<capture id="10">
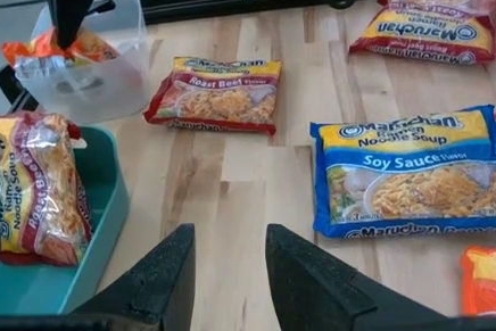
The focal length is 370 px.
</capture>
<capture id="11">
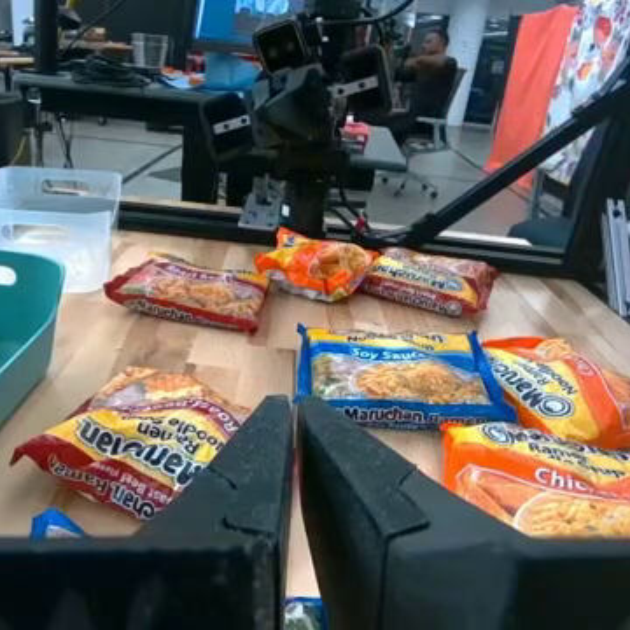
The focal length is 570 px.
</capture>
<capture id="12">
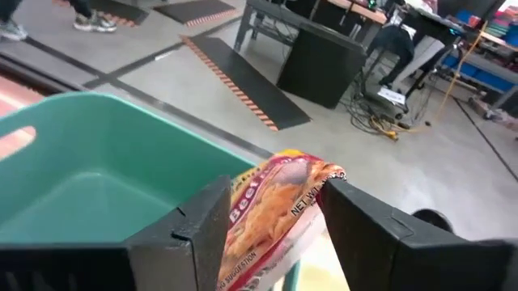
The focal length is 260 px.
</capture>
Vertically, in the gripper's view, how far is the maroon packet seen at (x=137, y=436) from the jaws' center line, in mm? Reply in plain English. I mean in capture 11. In the wrist view, the vertical jog that puts the tool tip in line with the maroon packet seen at (x=137, y=436) is 108 millimetres down.
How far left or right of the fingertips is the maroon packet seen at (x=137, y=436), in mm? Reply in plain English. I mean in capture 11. The side-to-side move that centers the gripper on the maroon packet seen at (x=137, y=436) is 68 millimetres left.
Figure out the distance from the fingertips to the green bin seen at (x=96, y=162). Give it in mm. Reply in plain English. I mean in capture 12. Measured from the fingertips, the green bin seen at (x=96, y=162) is 196 millimetres away.
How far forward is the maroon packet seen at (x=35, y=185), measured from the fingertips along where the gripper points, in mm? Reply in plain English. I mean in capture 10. Counting only the direction the gripper points, the maroon packet seen at (x=35, y=185) is ahead of the jaw tips by 192 millimetres.
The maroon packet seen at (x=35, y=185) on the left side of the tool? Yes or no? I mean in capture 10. yes
